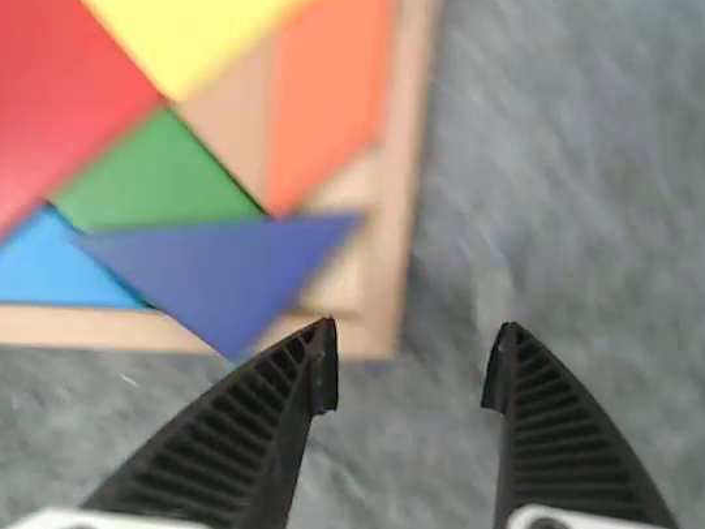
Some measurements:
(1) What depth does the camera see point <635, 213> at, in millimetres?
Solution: The picture puts point <635, 213> at a depth of 170mm.
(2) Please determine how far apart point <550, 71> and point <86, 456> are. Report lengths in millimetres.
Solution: In the real scene, point <550, 71> and point <86, 456> are separated by 166mm, point to point.
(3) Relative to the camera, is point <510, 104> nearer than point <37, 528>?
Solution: No
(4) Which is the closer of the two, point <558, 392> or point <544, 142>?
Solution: Of point <558, 392> and point <544, 142>, the one in front from the camera's view is point <558, 392>.
